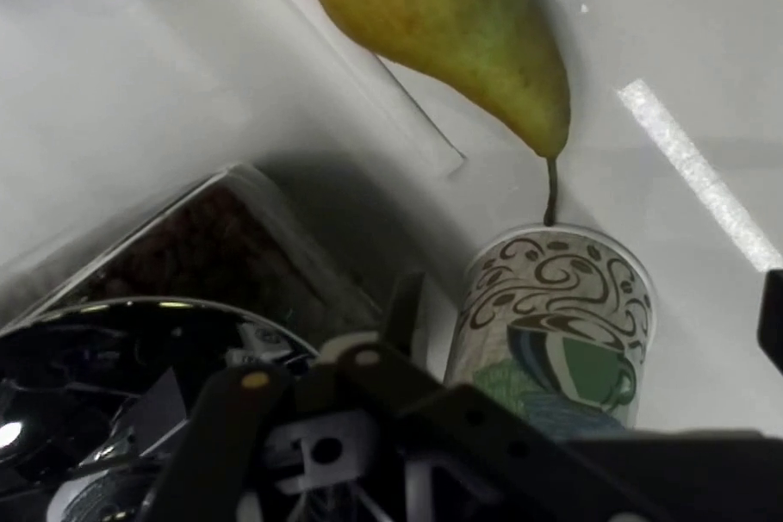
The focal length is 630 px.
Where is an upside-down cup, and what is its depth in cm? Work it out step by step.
Pixel: (561, 307)
Opposite edges: (463, 307), (647, 348)
Apparent span = √((647 - 463)² + (348 - 307)²) = 189 px
Real span ≈ 7.1 cm
Depth = focal length · real span / apparent span = 630 · 7.1 / 189 = 23.7 cm
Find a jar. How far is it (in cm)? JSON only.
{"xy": [208, 273], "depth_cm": 19.1}
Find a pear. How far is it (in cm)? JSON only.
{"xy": [439, 14], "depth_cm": 17.9}
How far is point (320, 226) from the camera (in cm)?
29.0
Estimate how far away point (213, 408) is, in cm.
10.0
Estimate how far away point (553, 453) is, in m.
0.084
